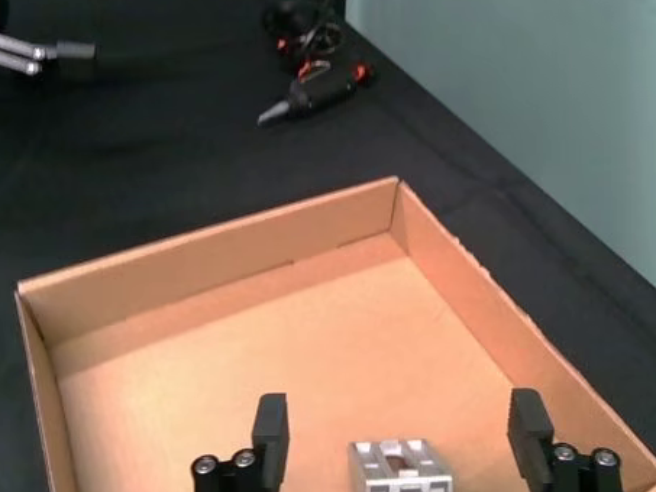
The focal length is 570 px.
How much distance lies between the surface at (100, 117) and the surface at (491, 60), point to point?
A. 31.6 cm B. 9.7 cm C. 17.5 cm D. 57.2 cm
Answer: D
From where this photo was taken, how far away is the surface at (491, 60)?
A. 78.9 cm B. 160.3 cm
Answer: A
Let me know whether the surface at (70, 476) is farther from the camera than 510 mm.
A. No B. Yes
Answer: A
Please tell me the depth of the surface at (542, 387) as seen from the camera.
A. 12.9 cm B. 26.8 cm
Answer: B
